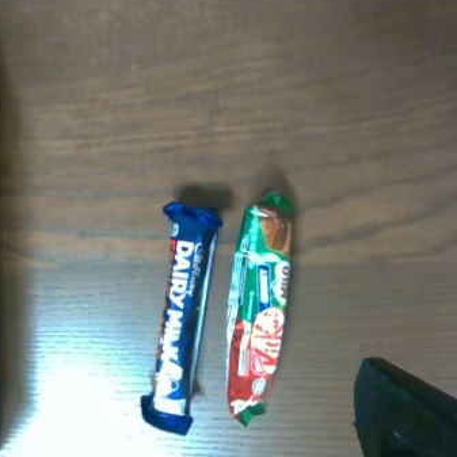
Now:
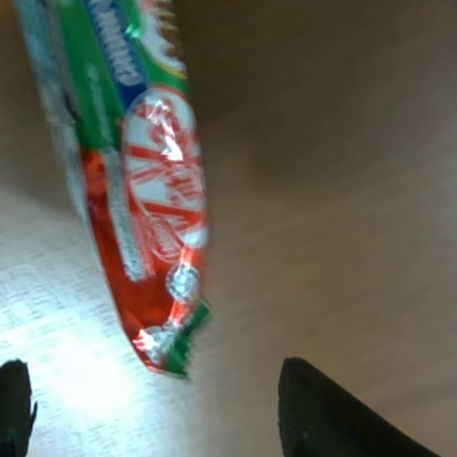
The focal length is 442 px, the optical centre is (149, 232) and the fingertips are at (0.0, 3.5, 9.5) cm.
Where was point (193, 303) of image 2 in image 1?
[260, 396]
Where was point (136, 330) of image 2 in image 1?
[233, 398]
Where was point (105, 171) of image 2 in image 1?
[243, 329]
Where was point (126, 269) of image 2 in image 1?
[238, 371]
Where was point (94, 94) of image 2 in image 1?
[250, 300]
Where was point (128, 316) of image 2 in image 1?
[232, 391]
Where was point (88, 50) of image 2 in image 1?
[253, 286]
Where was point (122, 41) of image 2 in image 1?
[266, 288]
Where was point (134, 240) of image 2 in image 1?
[245, 360]
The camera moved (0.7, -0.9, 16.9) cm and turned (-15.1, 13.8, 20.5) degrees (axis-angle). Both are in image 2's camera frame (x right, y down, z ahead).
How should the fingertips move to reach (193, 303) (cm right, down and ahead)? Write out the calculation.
In image 1: (260, 396)
Lens distortion: small
With the camera's turn undone = (260, 396) rotated by (15.1, -13.8, -20.5) degrees = (176, 245)
Disparity in y = 245 - 303 = -58 px
Pixels from centre = 245 - 232 = 13 px
Depth = (focal length · move down - pixels from centre · move ahead) / disparity = (442 · (-0.9) - 13 · 16.9) / (-58) = (-397.8 - 219.7) / (-58) = -617.5 / (-58) = 10.6 cm
Right of the camera = (x - centre x) · depth / focal length = (193 - 149) · 10.6 / 442 = 1.1 cm
Down from the camera = (y - centre y) · depth / focal length = (303 - 232) · 10.6 / 442 = 1.7 cm
From the fingertips = (right, down, depth) - fingertips = (1.1, 1.7, 10.6) - (0.0, 3.5, 9.5) = (1.1, -1.8, 1.1) cm
Between the fingers? no
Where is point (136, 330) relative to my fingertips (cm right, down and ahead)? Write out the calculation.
In image 1: (233, 398)
Lens distortion: small
With the camera's turn undone = (233, 398) rotated by (15.1, -13.8, -20.5) degrees = (154, 256)
Disparity in y = 256 - 330 = -74 px
Pixels from centre = 256 - 232 = 24 px
Depth = (focal length · move down - pixels from centre · move ahead) / disparity = (442 · (-0.9) - 24 · 16.9) / (-74) = (-397.8 - 405.6) / (-74) = -803.4 / (-74) = 10.9 cm
Right of the camera = (x - centre x) · depth / focal length = (136 - 149) · 10.9 / 442 = -0.3 cm
Down from the camera = (y - centre y) · depth / focal length = (330 - 232) · 10.9 / 442 = 2.4 cm
From the fingertips = (right, down, depth) - fingertips = (-0.3, 2.4, 10.9) - (0.0, 3.5, 9.5) = (-0.3, -1.1, 1.4) cm
Between the fingers? no
